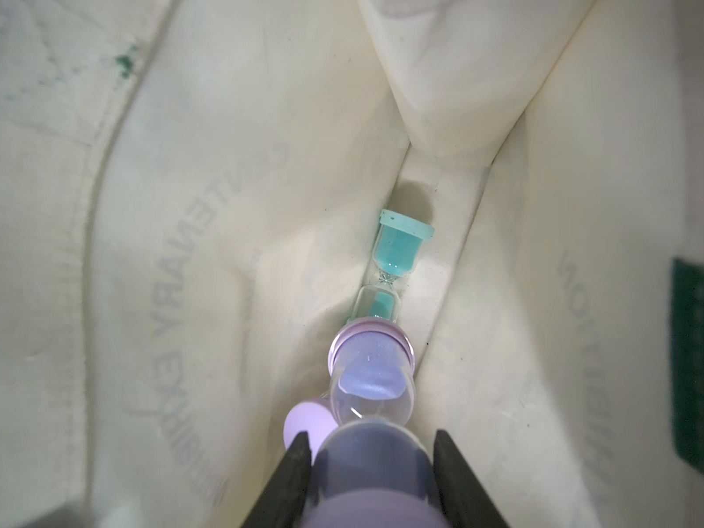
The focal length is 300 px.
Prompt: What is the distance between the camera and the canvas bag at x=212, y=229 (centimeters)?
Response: 13.5

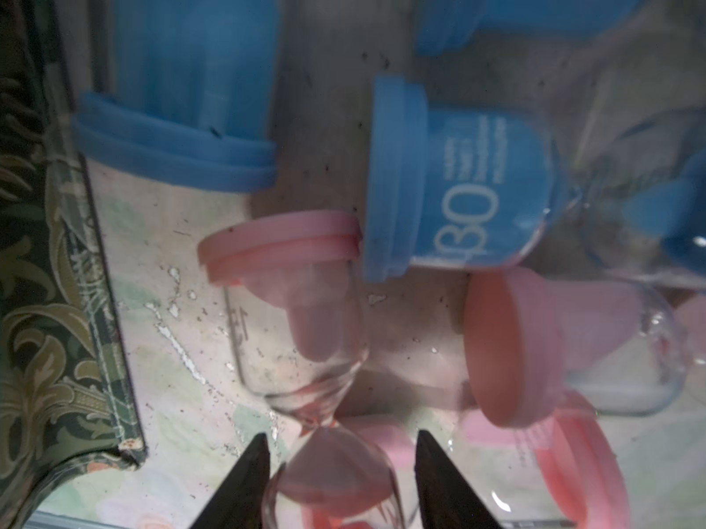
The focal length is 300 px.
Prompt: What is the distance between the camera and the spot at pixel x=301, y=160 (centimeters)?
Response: 9.1

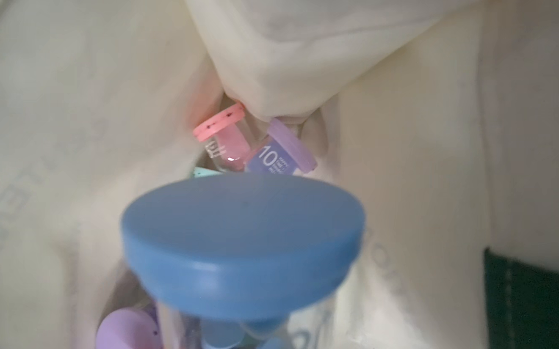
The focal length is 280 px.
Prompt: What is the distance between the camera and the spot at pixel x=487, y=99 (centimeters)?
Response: 8.0

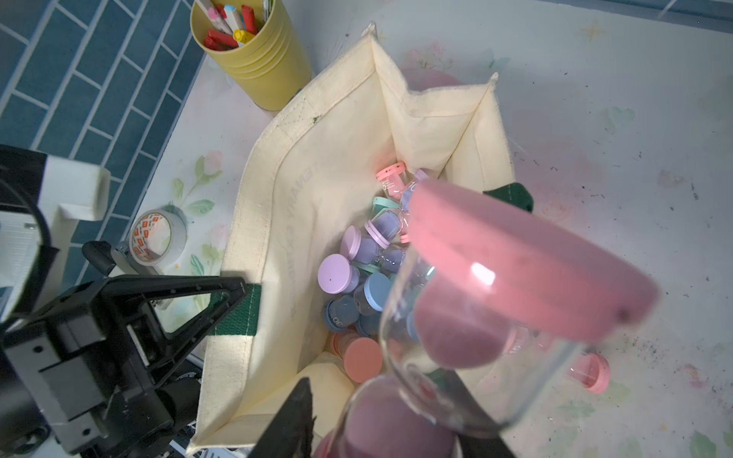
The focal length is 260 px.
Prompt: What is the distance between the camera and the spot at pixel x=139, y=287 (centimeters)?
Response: 15.7

